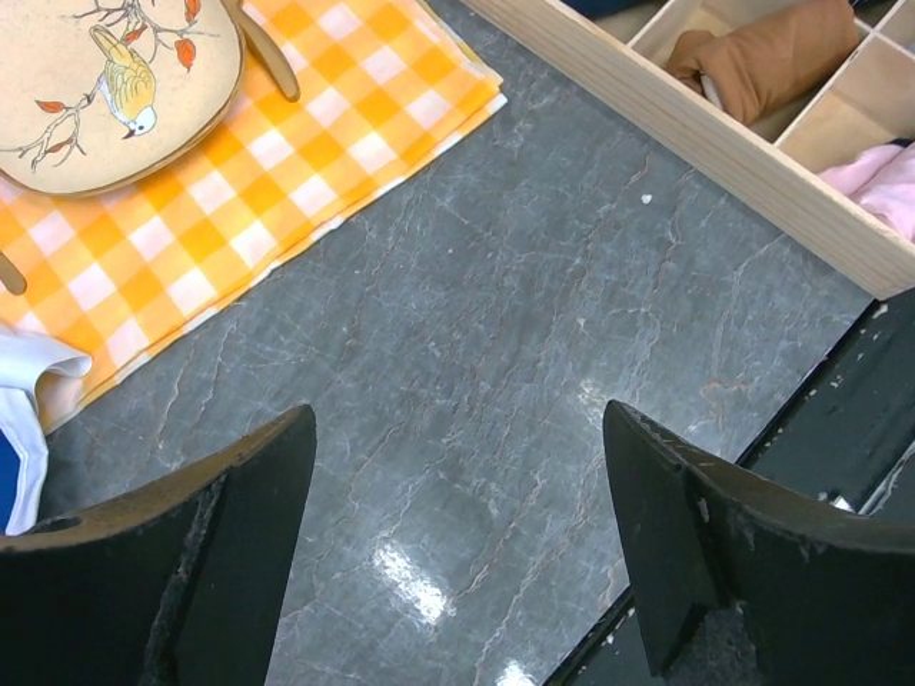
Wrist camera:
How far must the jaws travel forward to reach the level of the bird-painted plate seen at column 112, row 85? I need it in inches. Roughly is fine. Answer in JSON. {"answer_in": 12}
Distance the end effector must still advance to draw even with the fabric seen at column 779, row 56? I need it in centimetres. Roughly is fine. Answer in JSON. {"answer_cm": 27}
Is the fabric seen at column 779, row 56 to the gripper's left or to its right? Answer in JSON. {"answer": "right"}
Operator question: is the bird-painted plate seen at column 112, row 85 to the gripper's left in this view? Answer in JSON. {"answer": true}
